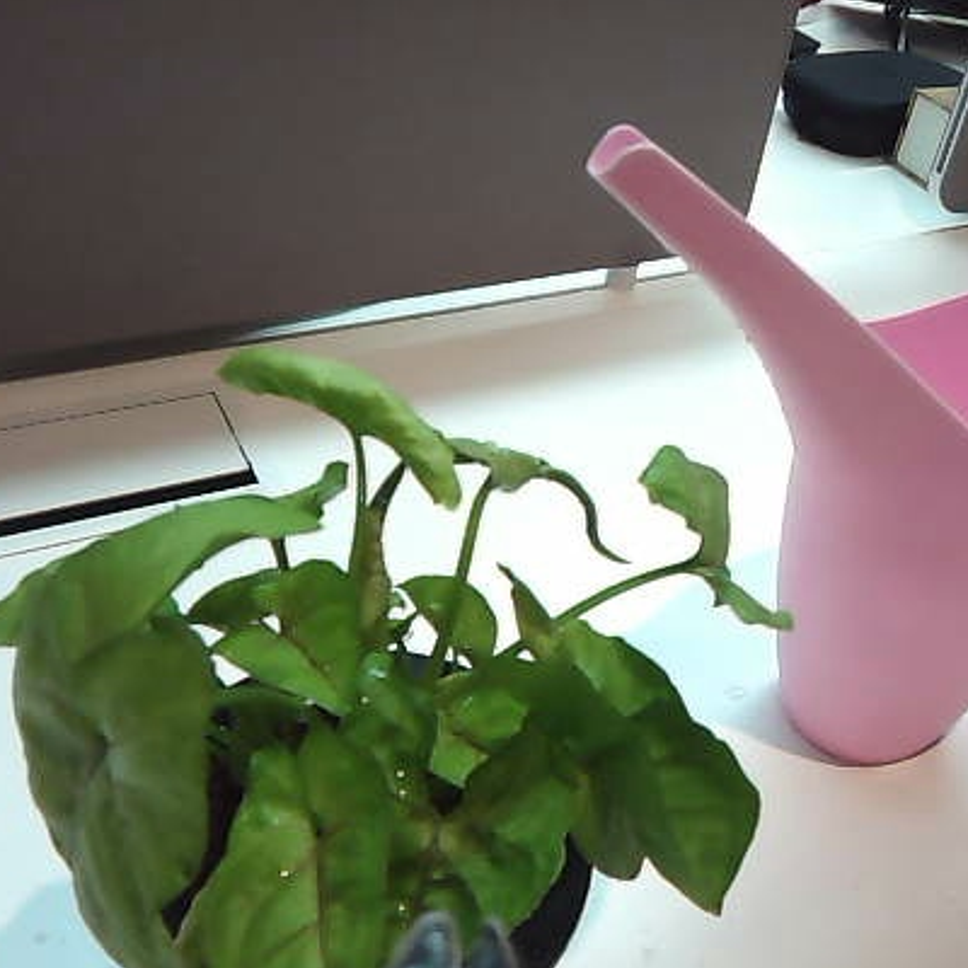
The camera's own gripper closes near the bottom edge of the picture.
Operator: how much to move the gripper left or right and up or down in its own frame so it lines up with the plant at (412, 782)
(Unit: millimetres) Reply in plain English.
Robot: The gripper should go 25 millimeters left and 81 millimeters down.
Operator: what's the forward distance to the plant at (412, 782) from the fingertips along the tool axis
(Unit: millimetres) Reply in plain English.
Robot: 112 millimeters.
